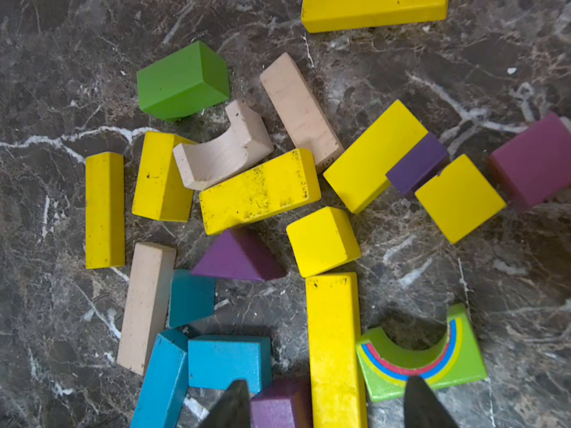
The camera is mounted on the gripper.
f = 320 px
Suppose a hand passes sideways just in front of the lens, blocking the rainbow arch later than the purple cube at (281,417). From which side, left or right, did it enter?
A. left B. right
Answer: A
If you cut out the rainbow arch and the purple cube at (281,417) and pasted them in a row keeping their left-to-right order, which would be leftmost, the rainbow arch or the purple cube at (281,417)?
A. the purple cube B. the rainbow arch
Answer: A
